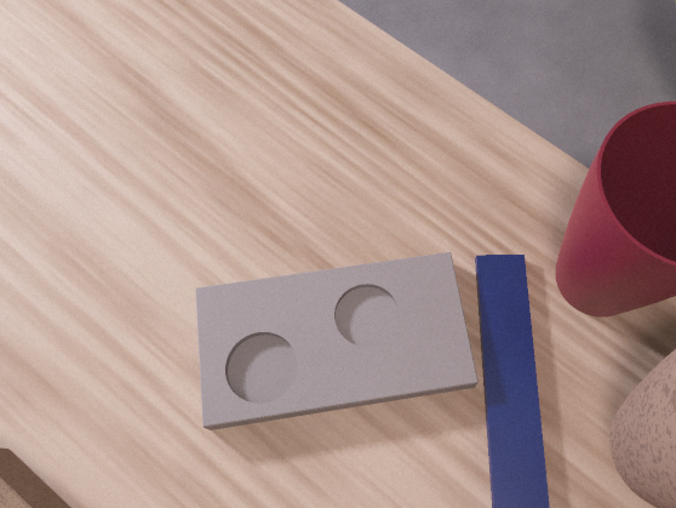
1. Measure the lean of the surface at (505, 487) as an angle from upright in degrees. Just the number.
90
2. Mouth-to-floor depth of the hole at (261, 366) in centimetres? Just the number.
0.6
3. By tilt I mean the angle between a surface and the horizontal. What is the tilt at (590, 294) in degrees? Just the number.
81
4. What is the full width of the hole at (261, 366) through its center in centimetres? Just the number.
3.4
